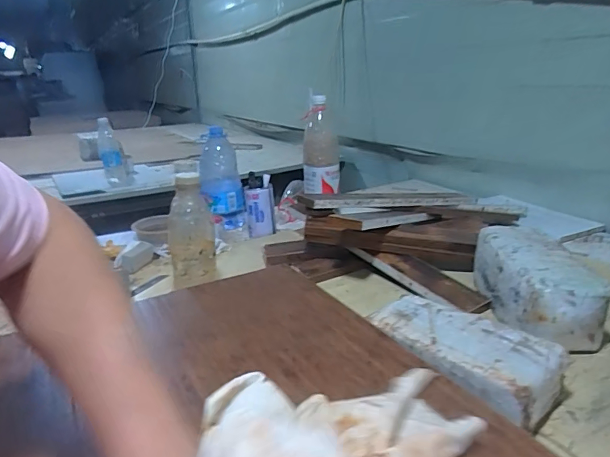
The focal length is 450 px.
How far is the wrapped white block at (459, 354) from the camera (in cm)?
52.6
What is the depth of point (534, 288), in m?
0.601
